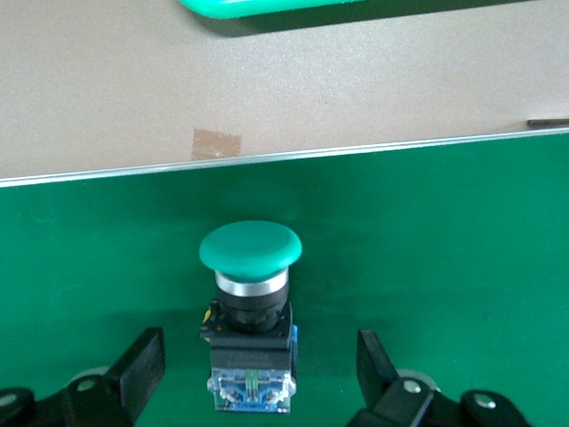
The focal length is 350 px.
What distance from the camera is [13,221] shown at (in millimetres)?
148

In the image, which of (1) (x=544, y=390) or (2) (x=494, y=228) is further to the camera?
(1) (x=544, y=390)

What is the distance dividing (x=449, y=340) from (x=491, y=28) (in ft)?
0.56

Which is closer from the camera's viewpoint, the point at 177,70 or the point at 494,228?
the point at 494,228

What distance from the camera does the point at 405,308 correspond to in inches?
6.19

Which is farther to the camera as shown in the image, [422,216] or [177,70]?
[177,70]

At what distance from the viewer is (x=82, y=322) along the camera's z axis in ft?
0.53

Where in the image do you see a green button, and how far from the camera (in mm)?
(251,267), 126 mm

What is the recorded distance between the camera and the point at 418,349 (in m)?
0.16

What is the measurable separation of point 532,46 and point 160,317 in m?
0.24

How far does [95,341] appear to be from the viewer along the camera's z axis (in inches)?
6.44

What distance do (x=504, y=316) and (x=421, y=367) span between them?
0.148ft

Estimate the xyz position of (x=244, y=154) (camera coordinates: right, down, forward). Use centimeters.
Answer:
(-2.6, -3.7, 21.1)

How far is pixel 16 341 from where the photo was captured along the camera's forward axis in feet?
0.54

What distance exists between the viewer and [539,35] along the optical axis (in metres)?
0.19

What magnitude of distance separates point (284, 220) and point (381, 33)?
125 millimetres

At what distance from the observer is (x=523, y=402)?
170mm

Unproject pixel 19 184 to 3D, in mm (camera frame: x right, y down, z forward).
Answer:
(-113, -13, 144)
